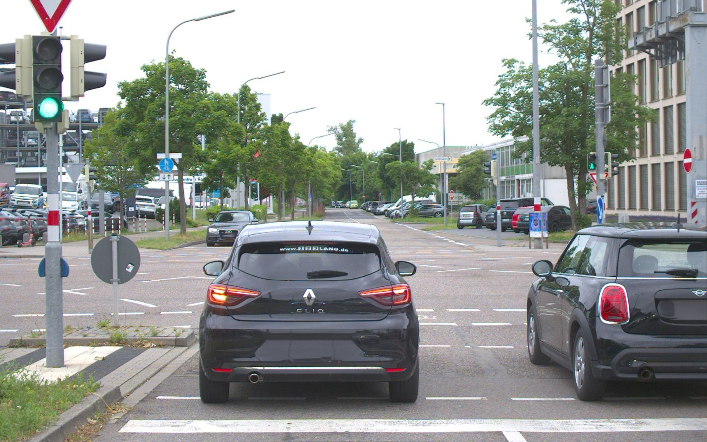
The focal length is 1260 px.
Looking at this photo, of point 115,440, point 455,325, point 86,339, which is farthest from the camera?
point 455,325

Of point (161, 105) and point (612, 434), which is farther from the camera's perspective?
point (161, 105)

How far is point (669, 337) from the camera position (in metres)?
9.42

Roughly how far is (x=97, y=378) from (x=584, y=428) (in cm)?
465

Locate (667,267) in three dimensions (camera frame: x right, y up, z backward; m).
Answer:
(2.44, -0.39, -9.71)

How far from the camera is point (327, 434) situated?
866cm

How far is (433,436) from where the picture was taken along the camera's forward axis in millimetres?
8611

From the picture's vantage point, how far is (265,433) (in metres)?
8.67

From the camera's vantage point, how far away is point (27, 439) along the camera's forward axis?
296 inches

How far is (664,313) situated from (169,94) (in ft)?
160

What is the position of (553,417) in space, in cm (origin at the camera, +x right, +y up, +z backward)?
(150, -148, -934)

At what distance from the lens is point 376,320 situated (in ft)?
30.0

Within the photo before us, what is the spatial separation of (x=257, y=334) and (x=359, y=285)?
82 centimetres

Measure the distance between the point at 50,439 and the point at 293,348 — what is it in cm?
200

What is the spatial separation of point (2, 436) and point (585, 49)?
159 feet

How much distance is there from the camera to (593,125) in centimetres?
5410

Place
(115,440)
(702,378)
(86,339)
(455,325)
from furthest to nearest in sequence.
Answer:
(455,325) → (86,339) → (702,378) → (115,440)

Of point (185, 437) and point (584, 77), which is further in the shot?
point (584, 77)

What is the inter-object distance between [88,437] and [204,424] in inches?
36.2

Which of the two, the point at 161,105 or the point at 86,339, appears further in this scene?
the point at 161,105

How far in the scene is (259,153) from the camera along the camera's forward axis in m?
66.7

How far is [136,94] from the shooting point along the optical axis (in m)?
54.9

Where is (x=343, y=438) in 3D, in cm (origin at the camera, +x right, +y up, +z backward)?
(-5, -149, -851)
